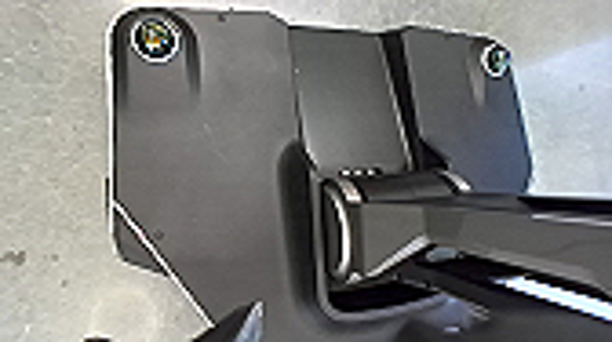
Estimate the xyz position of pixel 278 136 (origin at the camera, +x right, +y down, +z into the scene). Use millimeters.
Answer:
(-36, -46, 438)

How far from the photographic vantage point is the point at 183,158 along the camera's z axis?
1.323 feet

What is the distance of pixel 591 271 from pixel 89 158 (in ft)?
2.416

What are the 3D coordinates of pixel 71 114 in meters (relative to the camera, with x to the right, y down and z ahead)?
(-0.447, -0.108, 0.629)

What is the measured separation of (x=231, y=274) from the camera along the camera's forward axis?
15.49 inches

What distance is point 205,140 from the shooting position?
1.355 ft

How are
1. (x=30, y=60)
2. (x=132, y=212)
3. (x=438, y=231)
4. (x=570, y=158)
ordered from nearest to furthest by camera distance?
(x=438, y=231), (x=132, y=212), (x=30, y=60), (x=570, y=158)

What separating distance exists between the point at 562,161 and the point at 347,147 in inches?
37.24

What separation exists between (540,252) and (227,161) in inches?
12.93

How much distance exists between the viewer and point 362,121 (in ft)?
1.715

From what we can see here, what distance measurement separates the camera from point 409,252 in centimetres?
30.7

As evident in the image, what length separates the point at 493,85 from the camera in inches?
22.79

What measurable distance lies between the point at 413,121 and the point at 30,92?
687 mm

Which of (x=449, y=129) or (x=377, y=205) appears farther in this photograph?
(x=449, y=129)

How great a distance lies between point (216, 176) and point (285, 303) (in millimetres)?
177

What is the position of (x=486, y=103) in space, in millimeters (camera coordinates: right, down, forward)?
(311, -117, 569)

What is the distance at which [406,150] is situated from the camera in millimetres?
530

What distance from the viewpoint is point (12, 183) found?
599 mm

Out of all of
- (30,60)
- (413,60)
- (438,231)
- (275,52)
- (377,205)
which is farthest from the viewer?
(30,60)

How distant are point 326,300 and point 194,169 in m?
0.224

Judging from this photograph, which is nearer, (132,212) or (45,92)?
(132,212)

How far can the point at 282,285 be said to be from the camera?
402 mm

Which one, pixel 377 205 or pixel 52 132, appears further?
pixel 52 132
